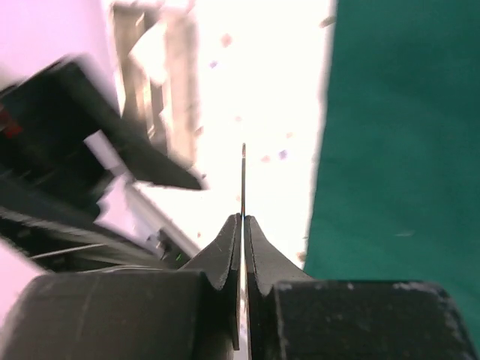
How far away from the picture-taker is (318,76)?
25.9 cm

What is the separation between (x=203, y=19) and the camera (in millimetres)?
346

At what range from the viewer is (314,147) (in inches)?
11.33

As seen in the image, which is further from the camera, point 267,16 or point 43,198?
point 267,16

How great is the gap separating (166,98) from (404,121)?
1.184 ft

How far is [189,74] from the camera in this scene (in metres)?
0.401

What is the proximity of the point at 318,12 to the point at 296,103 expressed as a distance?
79mm

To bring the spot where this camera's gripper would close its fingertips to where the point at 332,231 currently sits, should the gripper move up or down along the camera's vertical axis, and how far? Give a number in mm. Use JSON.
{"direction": "down", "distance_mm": 30}

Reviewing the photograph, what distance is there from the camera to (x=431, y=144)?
207 mm

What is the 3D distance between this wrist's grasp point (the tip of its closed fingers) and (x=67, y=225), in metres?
0.095

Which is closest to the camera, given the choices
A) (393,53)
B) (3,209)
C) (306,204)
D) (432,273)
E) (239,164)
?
(3,209)

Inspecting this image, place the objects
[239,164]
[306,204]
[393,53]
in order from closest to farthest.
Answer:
1. [393,53]
2. [306,204]
3. [239,164]

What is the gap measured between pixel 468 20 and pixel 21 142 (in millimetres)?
274

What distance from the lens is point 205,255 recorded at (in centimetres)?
9.1

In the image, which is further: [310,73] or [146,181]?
[310,73]

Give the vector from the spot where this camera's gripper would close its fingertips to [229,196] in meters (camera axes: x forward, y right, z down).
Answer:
(0.280, -0.023, -0.001)

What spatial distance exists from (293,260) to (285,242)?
0.026m

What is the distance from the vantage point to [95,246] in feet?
0.562

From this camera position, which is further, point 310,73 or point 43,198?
point 310,73

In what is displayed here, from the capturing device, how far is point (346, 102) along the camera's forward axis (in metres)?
0.244

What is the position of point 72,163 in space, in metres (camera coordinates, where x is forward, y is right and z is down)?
(0.203, -0.120, -0.015)

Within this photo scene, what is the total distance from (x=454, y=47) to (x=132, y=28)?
434mm

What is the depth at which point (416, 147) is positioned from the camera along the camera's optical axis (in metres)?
0.215

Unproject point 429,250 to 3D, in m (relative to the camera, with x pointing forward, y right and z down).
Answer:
(0.234, 0.147, 0.053)

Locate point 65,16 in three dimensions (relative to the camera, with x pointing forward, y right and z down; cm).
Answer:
(53.9, -33.5, -31.1)

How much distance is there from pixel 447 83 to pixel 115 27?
1.457 ft

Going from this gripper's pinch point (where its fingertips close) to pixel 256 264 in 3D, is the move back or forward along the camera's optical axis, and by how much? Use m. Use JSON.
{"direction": "back", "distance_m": 0.065}
